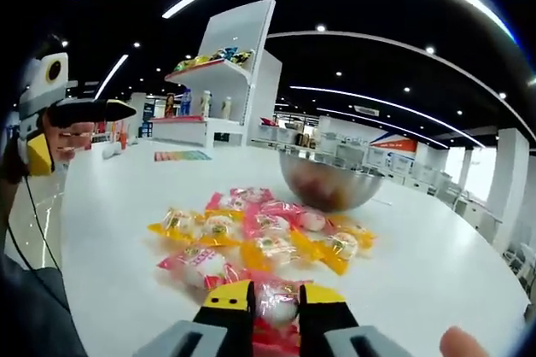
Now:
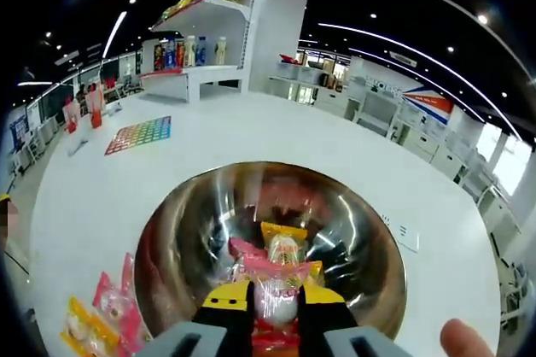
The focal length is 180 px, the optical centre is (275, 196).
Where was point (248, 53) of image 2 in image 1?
[248, 113]
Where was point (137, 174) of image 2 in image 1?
[203, 170]
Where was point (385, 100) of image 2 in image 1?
[353, 149]
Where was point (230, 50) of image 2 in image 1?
[233, 109]
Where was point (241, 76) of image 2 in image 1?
[242, 131]
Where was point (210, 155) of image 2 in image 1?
[252, 168]
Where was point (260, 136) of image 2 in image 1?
[276, 165]
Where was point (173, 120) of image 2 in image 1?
[204, 153]
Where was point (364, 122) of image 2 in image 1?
hidden
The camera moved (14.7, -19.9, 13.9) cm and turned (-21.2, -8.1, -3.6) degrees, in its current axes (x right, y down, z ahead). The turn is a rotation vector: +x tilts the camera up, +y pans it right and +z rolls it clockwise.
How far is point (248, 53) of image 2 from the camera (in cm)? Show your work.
Same point in image 1: (248, 113)
Lens distortion: too large to triangulate
Estimated depth ≈ 73.9 cm
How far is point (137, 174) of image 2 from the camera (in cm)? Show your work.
Same point in image 1: (203, 170)
Lens distortion: too large to triangulate
Estimated depth ≈ 27.3 cm
